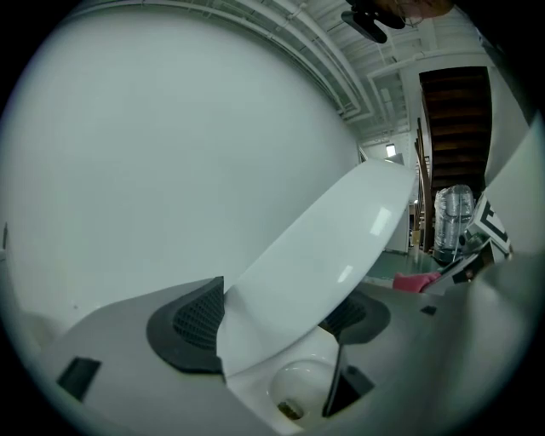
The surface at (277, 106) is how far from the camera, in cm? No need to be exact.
76 cm.
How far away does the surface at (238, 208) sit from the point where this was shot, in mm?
583 mm.
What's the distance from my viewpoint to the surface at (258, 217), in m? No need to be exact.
0.65 m.
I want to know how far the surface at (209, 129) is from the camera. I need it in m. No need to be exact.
0.50 m.
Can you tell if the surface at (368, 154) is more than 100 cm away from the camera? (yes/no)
Yes.
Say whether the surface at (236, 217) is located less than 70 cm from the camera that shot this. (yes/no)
Yes.
